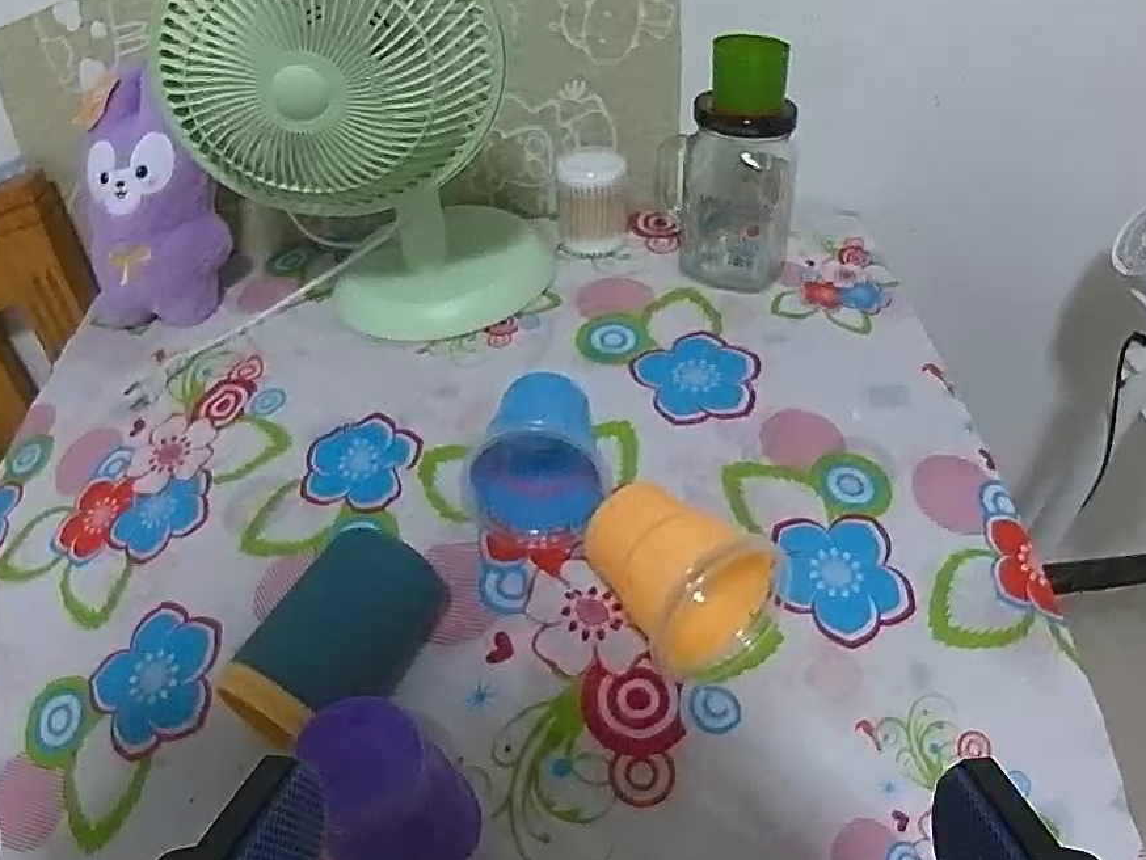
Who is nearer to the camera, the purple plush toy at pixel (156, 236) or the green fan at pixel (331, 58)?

green fan

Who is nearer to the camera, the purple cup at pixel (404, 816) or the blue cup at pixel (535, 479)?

purple cup

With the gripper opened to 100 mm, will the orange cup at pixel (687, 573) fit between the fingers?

yep

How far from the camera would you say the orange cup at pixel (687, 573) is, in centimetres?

34.2

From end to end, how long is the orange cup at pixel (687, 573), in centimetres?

10.0

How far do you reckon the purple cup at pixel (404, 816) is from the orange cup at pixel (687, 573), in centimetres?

15.3

